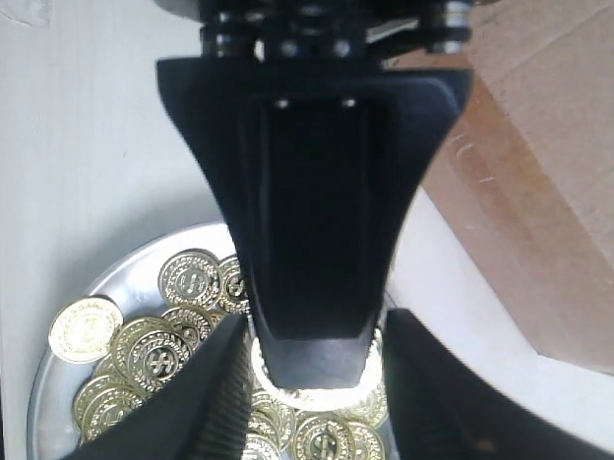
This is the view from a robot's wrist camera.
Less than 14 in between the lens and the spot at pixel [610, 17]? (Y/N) Y
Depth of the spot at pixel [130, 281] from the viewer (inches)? 10.4
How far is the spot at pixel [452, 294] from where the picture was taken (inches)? 11.8
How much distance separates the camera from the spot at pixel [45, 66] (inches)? 10.8
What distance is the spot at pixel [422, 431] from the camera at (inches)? 3.4
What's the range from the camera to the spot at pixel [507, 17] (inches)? 7.9
